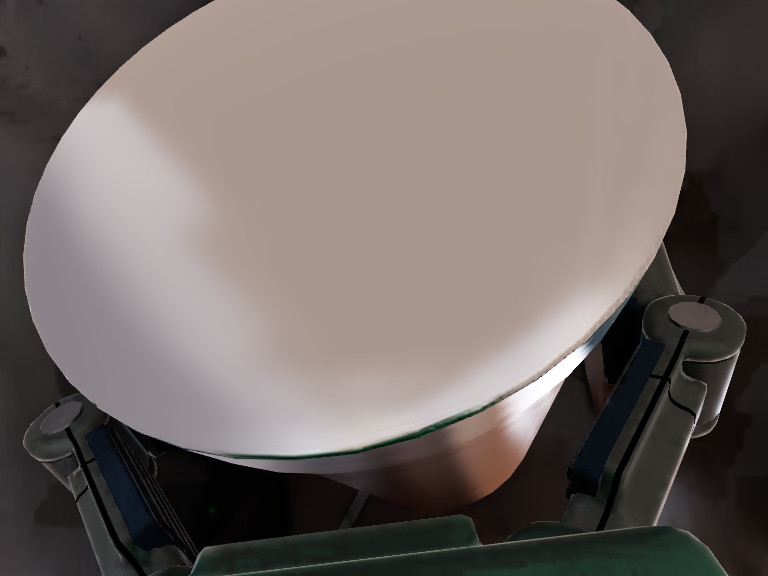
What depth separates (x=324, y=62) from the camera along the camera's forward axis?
99mm

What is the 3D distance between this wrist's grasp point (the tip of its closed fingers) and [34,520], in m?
0.121

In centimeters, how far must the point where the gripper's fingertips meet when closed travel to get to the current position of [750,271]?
11.5

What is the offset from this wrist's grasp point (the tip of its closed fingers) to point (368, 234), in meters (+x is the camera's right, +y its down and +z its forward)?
(0.001, -0.008, -0.053)

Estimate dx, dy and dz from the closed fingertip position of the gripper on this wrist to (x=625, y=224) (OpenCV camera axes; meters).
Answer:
(0.039, -0.009, -0.061)

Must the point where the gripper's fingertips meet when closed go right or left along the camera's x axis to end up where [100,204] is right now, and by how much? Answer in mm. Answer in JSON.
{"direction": "left", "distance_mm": 54}

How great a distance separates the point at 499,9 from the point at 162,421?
4.03 inches

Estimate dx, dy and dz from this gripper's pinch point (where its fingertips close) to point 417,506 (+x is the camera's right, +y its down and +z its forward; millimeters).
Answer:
(19, 102, 80)

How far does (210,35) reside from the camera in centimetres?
11.4

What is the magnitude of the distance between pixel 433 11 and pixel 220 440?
98mm

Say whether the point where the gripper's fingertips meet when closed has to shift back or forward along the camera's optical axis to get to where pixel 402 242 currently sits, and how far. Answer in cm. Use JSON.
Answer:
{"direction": "back", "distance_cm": 5.5}

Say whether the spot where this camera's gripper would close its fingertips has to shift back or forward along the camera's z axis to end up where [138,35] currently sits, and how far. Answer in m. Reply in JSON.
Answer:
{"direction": "forward", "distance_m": 0.032}

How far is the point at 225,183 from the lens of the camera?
87 mm

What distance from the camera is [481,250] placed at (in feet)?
0.225

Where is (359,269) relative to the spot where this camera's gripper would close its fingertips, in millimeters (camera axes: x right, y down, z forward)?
(0, -2, -56)

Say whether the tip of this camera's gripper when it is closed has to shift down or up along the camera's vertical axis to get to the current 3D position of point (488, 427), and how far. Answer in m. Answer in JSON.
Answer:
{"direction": "down", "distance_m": 0.022}

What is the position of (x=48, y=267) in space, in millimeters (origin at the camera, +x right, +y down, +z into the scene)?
(-64, -4, 85)

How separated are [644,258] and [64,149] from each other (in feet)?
0.392

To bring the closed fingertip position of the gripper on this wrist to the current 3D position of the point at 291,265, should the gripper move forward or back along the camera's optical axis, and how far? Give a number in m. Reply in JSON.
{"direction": "back", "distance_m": 0.053}

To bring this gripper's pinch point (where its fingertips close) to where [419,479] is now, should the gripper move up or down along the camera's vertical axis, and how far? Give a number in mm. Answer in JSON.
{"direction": "down", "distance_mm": 49}
